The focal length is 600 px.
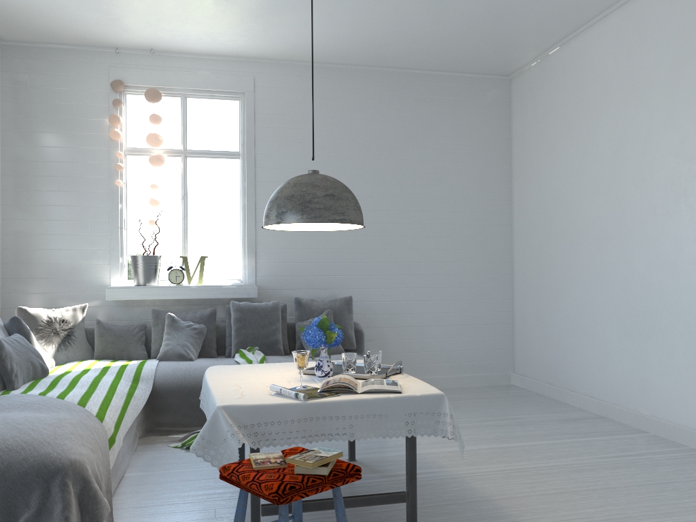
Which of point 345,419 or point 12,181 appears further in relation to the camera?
point 12,181

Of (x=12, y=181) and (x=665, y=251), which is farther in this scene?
(x=12, y=181)

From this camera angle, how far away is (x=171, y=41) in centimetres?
604

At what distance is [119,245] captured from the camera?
6225mm

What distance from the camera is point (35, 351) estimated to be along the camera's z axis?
4531mm

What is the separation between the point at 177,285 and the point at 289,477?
4325 millimetres

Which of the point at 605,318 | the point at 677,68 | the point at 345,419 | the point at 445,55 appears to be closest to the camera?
the point at 345,419

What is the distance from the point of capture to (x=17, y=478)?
2.76 m

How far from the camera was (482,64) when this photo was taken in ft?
22.3

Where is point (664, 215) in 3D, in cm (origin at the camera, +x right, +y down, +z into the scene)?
(252, -45, 479)

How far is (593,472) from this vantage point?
3.97 meters

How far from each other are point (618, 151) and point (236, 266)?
13.0 ft

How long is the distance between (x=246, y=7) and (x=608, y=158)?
3.51m

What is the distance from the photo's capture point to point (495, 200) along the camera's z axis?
7184mm

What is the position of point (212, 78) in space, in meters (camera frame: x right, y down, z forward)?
(-1.45, -2.07, 6.45)

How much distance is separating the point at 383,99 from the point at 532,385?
3635 millimetres

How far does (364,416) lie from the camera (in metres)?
2.88

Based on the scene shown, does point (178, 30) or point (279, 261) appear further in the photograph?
point (279, 261)

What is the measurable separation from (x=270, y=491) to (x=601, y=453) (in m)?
3.12

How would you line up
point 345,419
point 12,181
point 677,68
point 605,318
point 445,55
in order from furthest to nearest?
point 445,55 → point 12,181 → point 605,318 → point 677,68 → point 345,419

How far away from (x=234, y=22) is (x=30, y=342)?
3.33 meters

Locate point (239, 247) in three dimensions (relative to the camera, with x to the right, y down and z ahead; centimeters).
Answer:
(-118, -26, 658)

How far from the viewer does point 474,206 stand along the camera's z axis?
23.4 ft
